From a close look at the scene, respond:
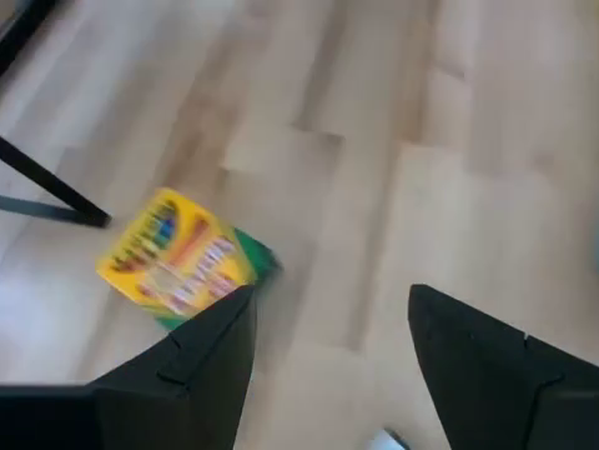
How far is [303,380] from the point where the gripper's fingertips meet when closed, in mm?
142

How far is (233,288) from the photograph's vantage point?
0.238 m

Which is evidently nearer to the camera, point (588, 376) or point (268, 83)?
point (588, 376)

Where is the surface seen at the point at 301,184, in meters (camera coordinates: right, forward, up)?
(0.001, 0.295, 0.029)

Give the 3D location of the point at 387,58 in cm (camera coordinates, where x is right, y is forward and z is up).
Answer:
(7.3, 33.9, 13.9)

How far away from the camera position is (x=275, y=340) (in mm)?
246

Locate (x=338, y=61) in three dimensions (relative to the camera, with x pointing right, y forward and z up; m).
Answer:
(0.033, 0.345, 0.139)

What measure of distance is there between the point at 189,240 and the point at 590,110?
0.295 metres

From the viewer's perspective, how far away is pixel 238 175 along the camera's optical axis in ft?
1.008

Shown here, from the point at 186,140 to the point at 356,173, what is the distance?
14.2cm

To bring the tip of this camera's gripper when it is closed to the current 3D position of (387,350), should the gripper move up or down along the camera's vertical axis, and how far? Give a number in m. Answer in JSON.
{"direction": "down", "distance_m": 0.053}

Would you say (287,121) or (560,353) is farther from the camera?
(287,121)

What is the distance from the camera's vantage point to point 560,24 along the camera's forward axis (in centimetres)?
32.7

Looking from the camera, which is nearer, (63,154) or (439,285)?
(439,285)

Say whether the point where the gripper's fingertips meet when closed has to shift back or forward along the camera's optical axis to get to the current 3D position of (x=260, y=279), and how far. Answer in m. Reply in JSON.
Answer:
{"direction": "forward", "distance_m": 0.136}

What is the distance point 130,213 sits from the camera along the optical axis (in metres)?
0.307

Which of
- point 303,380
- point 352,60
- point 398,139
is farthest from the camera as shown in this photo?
point 352,60

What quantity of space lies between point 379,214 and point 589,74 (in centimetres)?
19.5

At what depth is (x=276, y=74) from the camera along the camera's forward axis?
0.349 metres

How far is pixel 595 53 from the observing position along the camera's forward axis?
309 mm

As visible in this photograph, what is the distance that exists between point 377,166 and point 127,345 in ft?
0.682

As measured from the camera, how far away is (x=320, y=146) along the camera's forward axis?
0.308m

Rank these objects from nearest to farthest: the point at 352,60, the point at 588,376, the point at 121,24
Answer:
1. the point at 588,376
2. the point at 352,60
3. the point at 121,24

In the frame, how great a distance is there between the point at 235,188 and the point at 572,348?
0.771 ft

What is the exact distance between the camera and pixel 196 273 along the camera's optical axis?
0.806ft

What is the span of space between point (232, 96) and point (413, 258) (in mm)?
203

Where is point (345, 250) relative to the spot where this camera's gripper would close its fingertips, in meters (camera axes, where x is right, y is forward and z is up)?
(0.020, 0.158, 0.003)
